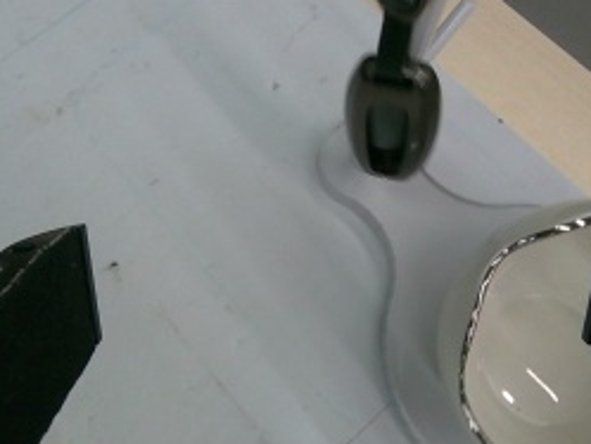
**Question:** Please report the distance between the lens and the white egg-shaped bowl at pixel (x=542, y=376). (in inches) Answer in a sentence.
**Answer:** The camera's distance to the white egg-shaped bowl at pixel (x=542, y=376) comes out to 11.0 inches.

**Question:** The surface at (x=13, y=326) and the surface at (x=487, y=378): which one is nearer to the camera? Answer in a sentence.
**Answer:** Of the surface at (x=13, y=326) and the surface at (x=487, y=378), nearest the camera position is the surface at (x=13, y=326).

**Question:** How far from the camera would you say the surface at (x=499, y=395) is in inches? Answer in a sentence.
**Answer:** Looking through the camera, the surface at (x=499, y=395) is about 10.9 inches away.

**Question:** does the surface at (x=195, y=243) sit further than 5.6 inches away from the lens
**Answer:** Yes

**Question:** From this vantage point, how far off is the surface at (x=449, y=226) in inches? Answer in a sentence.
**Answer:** Looking through the camera, the surface at (x=449, y=226) is about 12.0 inches away.

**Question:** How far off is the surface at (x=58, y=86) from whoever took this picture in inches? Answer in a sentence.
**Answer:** The surface at (x=58, y=86) lies at roughly 13.5 inches from the camera.

